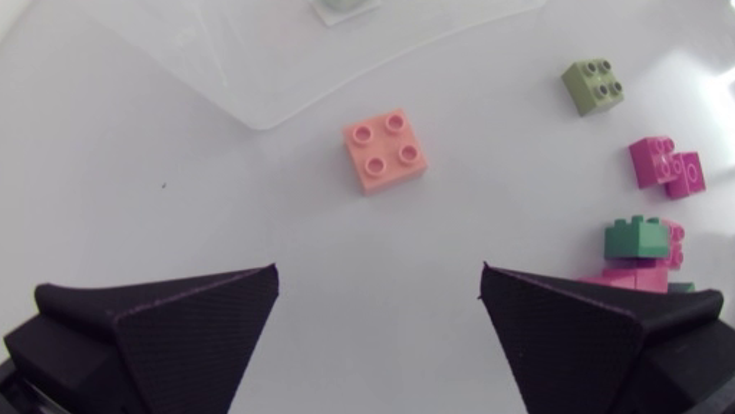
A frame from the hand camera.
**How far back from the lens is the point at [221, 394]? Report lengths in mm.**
69 millimetres.

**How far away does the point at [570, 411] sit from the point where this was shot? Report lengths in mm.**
51 millimetres.

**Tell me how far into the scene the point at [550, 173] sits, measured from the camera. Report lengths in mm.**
164 millimetres.

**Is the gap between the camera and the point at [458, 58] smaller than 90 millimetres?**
Nope.

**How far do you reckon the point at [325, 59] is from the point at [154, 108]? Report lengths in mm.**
117 millimetres.

